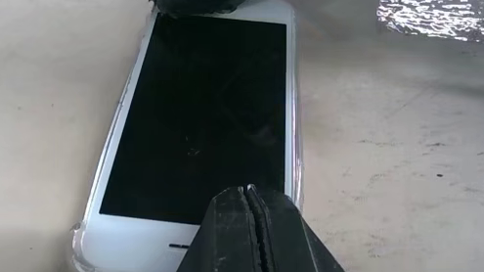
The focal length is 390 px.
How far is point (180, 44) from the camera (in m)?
0.152
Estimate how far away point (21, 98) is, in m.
0.141
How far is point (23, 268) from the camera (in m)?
0.104
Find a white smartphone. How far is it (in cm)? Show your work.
Pixel: (205, 123)
Edges: (103, 148), (300, 141)
Size in pixels = √((300 − 103)² + (148 − 141)²) = 197 px
True size ≈ 6.4 cm
Distance from the camera = focal length × true size ÷ size in pixels = 390 × 6.4 ÷ 197 = 12.7 cm
